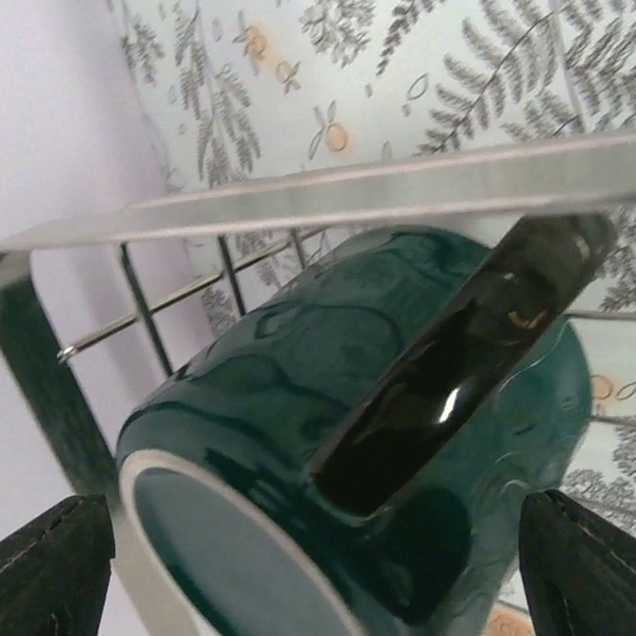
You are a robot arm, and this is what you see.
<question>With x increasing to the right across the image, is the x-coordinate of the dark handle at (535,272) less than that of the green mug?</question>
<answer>No.</answer>
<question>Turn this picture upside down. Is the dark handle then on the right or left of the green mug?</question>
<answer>Left.</answer>
